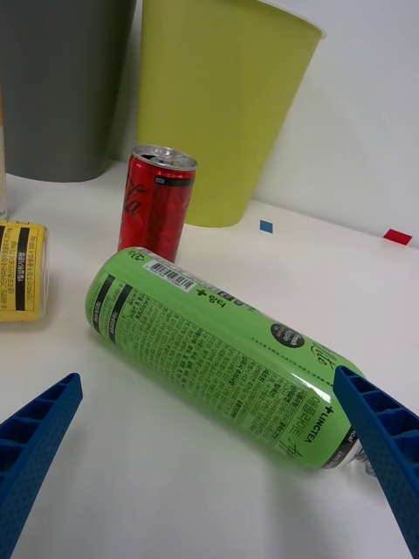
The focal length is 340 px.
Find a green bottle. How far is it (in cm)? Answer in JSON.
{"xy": [217, 349], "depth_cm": 17.9}
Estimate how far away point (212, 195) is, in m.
0.41
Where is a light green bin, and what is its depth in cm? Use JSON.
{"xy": [217, 105], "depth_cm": 34.5}
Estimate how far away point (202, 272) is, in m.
0.34
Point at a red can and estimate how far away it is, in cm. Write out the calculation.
Location: (157, 210)
Endpoints: (125, 194), (187, 209)
Apparent size = sqrt((187 - 125)^2 + (209 - 194)^2) = 64 px
True size ≈ 5.0 cm
Depth = focal length * true size / apparent size = 340 * 5.0 / 64 = 26.6 cm
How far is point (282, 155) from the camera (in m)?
0.54
